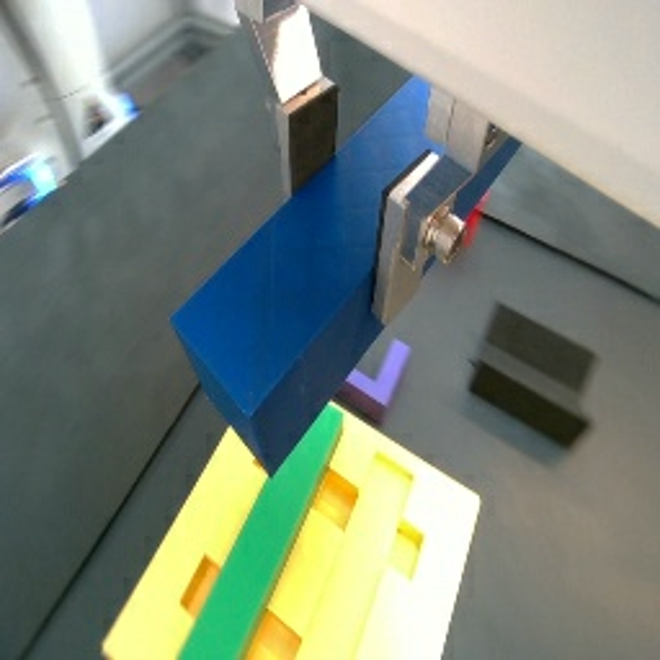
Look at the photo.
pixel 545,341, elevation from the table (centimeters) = 2.6
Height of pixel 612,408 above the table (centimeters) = 0.0
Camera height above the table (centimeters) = 40.9
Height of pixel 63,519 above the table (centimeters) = 3.4
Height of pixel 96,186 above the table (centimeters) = 15.0
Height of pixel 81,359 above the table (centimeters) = 8.6
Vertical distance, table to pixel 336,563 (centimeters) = 4.7
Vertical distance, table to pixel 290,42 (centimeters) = 34.3
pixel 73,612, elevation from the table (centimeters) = 0.0
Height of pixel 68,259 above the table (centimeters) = 13.2
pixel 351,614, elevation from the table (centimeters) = 4.5
